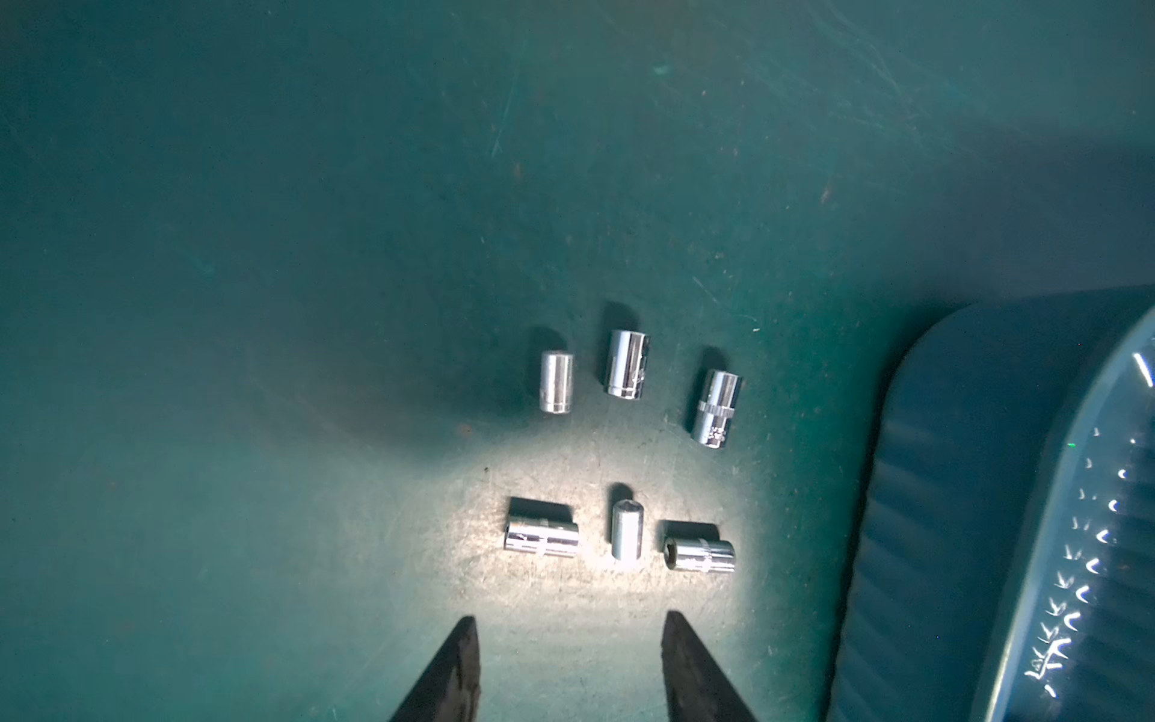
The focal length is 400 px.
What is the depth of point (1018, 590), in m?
0.102
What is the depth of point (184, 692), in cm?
14.0
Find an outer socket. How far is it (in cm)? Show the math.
Position in the image: (692, 555)
Edge pixels: (664, 553), (734, 557)
Apparent size = √((734 - 664)² + (557 - 553)²) = 70 px
Actual size ≈ 2.7 cm
Depth = focal length × actual size / apparent size = 400 × 2.7 / 70 = 15.4 cm
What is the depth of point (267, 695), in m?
0.145
